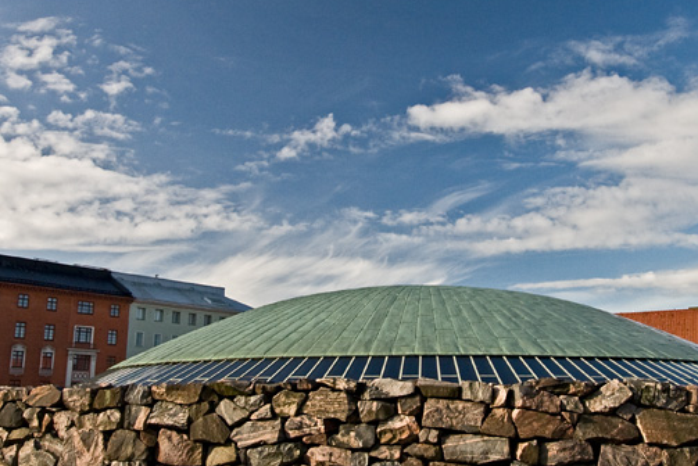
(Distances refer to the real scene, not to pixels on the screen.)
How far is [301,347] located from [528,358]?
214 inches

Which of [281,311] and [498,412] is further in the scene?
[281,311]

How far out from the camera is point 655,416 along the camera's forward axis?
1137 centimetres

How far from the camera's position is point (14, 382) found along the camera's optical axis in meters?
77.2

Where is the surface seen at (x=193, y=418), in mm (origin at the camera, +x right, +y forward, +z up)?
(-2426, 12753, -2922)

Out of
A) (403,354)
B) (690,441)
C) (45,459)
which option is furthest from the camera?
(403,354)

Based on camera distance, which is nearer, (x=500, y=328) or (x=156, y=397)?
(x=156, y=397)

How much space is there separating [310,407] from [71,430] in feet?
13.9

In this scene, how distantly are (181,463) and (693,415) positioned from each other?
7787 millimetres

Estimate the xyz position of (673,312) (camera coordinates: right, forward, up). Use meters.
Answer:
(32.31, 77.01, -7.98)

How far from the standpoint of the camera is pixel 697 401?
1145cm

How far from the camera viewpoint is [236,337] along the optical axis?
72.8 ft

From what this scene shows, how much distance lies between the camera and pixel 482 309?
2257 centimetres

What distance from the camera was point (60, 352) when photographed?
80.8 meters

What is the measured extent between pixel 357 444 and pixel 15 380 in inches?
2869

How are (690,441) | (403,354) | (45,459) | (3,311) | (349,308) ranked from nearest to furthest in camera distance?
1. (690,441)
2. (45,459)
3. (403,354)
4. (349,308)
5. (3,311)

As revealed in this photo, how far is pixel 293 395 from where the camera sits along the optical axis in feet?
40.8

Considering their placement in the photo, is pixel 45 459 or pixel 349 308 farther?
pixel 349 308

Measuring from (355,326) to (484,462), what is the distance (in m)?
9.49

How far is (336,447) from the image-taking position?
12048 mm

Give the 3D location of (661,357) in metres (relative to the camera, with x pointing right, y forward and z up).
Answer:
(7.93, 19.69, -3.16)

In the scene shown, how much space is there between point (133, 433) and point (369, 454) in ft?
12.8

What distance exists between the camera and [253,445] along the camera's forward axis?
12.4m
